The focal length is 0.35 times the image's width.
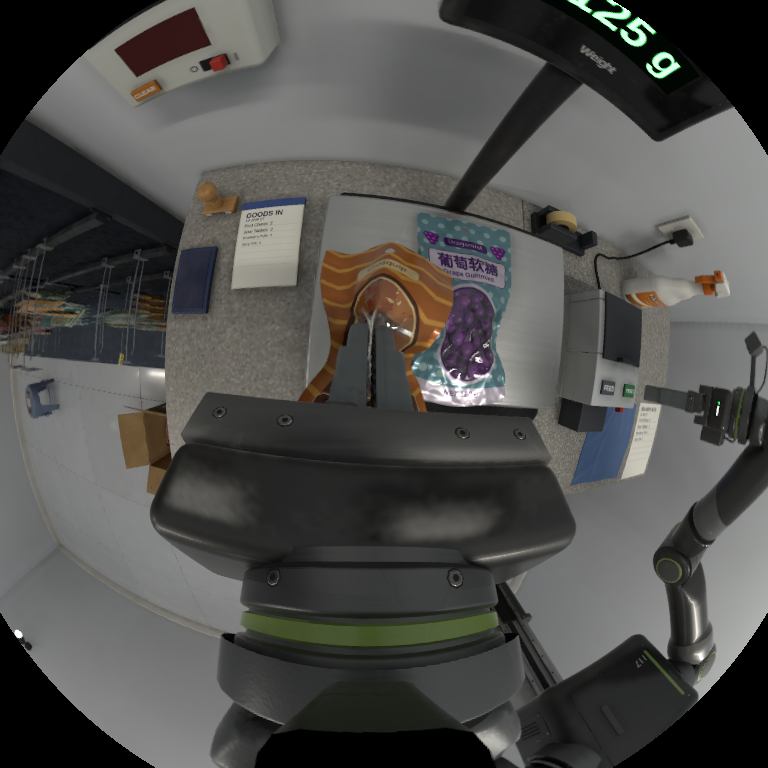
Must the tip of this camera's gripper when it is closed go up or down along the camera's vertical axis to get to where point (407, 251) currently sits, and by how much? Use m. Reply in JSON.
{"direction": "up", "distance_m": 0.072}

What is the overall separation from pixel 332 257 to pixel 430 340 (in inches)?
3.86

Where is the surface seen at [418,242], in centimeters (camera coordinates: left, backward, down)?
(-3.7, -25.7, -15.0)

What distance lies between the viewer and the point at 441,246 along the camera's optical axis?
25.4 cm

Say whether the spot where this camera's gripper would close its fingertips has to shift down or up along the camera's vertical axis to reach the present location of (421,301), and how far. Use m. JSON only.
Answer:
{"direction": "up", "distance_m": 0.025}

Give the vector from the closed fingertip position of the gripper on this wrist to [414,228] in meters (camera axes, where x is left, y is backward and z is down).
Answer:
(-0.042, -0.104, -0.146)

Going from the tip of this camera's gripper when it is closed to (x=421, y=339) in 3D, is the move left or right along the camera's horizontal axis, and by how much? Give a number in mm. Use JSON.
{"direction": "right", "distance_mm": 33}

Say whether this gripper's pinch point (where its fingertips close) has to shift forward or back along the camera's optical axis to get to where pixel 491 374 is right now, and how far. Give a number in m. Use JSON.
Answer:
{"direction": "forward", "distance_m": 0.089}

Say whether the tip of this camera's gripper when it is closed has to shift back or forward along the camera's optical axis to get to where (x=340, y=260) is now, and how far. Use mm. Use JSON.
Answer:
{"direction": "forward", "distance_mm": 28}

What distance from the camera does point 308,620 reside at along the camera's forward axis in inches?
1.18

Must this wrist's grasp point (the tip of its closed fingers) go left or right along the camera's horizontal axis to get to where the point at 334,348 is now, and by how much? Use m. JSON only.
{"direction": "left", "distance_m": 0.022}

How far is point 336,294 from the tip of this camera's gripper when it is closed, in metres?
0.042

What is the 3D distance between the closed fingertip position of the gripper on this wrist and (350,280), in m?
0.053

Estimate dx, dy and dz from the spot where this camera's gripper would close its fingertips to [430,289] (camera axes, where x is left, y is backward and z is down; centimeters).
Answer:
(-4.0, -1.0, -3.6)

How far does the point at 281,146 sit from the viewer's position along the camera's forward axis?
28.5 cm

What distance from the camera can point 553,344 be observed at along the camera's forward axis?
0.986ft

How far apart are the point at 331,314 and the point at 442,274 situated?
0.310 feet

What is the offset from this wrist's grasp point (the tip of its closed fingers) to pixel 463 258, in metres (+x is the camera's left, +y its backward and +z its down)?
(-0.092, -0.091, -0.104)

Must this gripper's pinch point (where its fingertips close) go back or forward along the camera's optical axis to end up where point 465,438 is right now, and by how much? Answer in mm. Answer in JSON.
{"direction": "back", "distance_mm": 88}

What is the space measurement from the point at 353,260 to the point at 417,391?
111 millimetres
